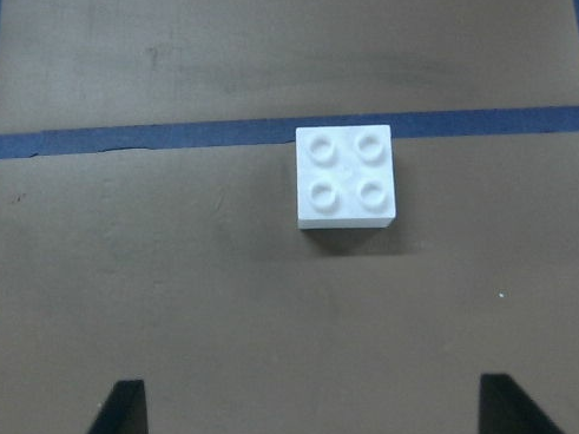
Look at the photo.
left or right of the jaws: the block right
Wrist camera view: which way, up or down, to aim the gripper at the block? up
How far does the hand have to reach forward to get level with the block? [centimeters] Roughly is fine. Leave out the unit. 3
